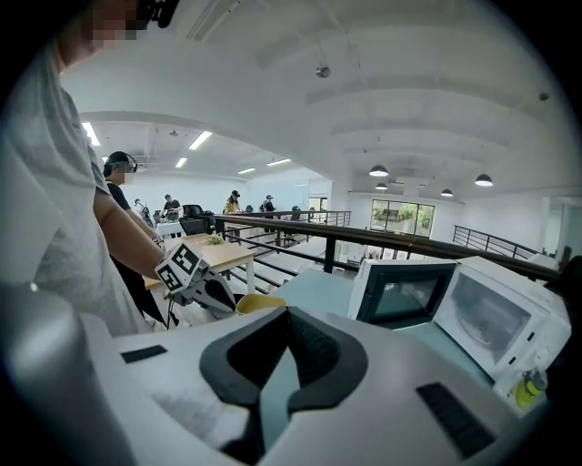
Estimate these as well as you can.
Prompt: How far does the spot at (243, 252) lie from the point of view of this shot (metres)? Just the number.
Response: 1.1

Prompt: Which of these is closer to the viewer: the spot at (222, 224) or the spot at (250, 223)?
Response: spot at (250, 223)

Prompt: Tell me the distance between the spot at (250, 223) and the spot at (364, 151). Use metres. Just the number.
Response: 4.5

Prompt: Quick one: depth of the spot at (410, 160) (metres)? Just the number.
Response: 3.5

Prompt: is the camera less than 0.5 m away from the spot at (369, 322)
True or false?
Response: true

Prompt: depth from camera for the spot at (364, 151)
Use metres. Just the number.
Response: 3.7

